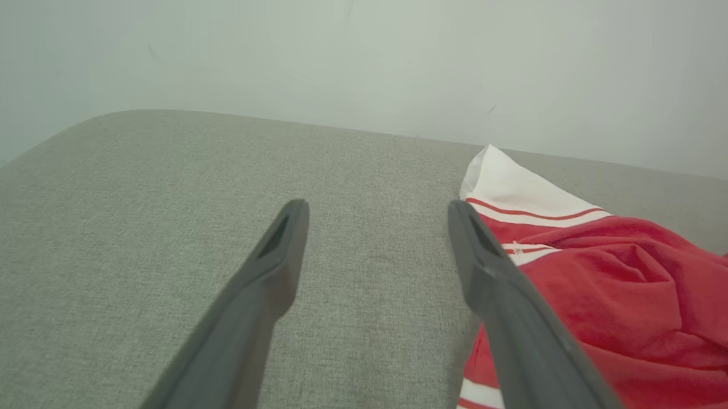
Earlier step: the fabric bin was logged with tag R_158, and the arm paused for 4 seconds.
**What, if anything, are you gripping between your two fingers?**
Nothing is gripped; the fingers are open with an empty gap between them.

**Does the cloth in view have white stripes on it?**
Yes, the red cloth has white stripes.

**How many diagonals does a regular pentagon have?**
Five diagonals

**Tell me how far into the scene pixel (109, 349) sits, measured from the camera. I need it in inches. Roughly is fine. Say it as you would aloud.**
seven inches

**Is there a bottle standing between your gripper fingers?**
No, there isn't.

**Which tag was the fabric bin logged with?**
R_158

